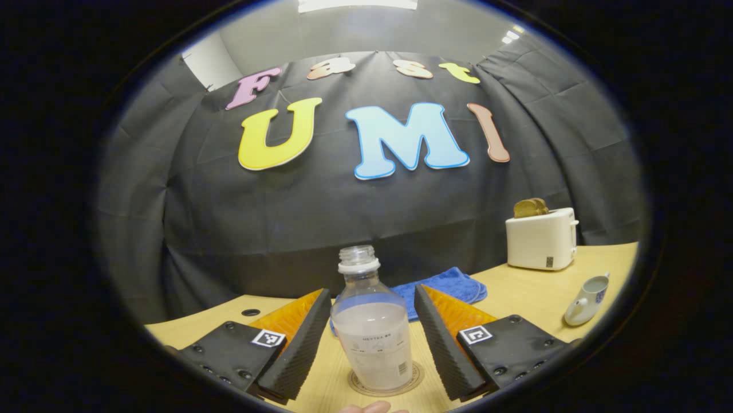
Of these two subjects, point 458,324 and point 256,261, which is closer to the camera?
point 458,324

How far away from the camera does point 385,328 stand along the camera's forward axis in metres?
0.112

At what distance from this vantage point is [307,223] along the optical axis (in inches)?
20.15

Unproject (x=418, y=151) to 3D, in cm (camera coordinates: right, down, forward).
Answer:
(16.9, -21.2, 55.3)

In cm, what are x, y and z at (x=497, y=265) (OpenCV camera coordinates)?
(48.2, 23.7, 51.7)

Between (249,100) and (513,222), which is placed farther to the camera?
(249,100)

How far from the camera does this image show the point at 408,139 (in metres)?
0.558

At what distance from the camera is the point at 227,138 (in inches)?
21.34

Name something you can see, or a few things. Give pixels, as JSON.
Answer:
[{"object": "coaster", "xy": [413, 383]}]

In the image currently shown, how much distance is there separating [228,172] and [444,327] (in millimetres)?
746

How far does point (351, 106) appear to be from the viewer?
1.890 ft

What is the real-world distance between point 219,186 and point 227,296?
1.573 ft

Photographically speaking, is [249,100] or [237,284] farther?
[249,100]

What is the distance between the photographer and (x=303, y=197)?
1.709ft

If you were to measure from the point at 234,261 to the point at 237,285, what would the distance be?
109mm

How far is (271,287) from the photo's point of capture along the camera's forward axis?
485 millimetres

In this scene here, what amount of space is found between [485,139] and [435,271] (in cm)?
61.0

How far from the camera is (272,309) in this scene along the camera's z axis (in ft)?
1.342
